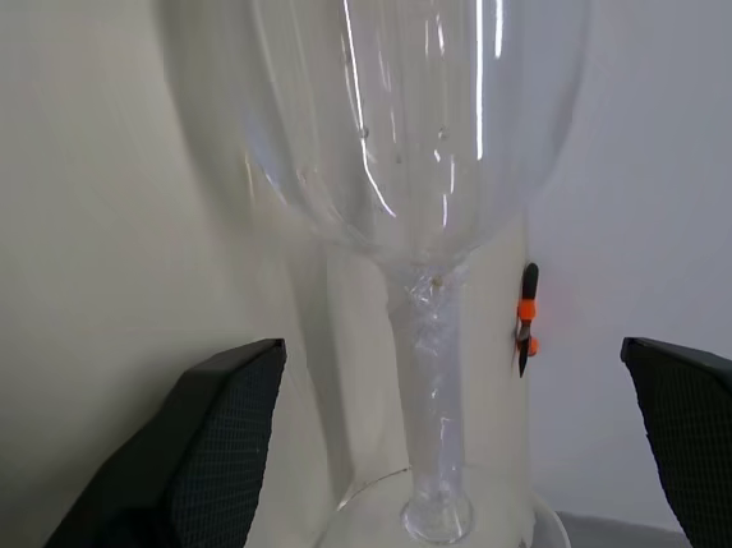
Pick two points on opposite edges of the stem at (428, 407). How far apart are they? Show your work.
Real size ≈ 1.3 cm
Edge pixels: (402, 408), (461, 406)
Size in pixels = √((461 - 402)² + (408 - 406)²) = 59 px
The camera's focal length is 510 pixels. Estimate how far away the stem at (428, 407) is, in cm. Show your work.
Depth = focal length · real size / size in pixels = 510 · 1.3 / 59 = 11.2 cm
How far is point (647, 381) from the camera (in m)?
0.091
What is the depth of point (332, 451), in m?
0.144
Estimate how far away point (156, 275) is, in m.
0.085
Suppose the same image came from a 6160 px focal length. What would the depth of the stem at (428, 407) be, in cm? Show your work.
Depth = focal length · real size / size in pixels = 6160 · 1.3 / 59 = 135.7 cm
